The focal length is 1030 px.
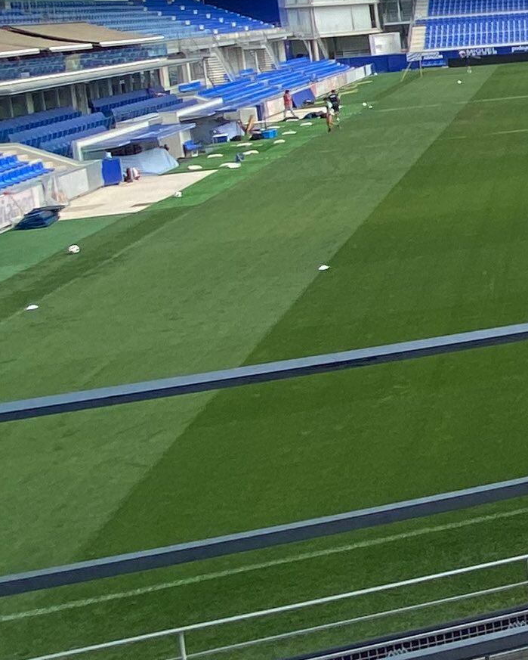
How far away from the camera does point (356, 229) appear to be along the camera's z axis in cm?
1965

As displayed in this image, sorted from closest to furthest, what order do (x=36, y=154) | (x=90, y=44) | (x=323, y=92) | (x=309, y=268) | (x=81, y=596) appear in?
(x=81, y=596)
(x=309, y=268)
(x=36, y=154)
(x=90, y=44)
(x=323, y=92)

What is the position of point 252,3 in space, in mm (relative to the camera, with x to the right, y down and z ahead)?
(-733, -19104, 59375)

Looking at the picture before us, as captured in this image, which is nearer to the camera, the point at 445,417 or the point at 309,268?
the point at 445,417

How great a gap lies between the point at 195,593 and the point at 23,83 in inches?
948

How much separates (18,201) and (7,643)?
61.2ft

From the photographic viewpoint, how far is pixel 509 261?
16.0 meters

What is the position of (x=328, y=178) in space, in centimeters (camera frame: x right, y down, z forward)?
(160, -380, 2565)

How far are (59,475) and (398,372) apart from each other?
13.0 feet

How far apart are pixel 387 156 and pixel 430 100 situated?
14.0 meters

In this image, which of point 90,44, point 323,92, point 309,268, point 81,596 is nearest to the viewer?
point 81,596

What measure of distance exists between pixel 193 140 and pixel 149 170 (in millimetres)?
5429

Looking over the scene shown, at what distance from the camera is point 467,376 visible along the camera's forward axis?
11.6m

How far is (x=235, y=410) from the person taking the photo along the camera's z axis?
38.8 ft

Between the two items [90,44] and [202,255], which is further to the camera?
[90,44]

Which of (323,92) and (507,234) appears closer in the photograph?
(507,234)

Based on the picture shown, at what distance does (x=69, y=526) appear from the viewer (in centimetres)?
961

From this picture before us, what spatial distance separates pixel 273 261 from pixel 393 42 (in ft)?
156

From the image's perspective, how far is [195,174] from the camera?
1168 inches

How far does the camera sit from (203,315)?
1554 centimetres

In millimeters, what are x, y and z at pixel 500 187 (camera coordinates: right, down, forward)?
(5080, -3062, 21744)

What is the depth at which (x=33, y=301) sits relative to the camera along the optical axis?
17.7m

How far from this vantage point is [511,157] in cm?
2509
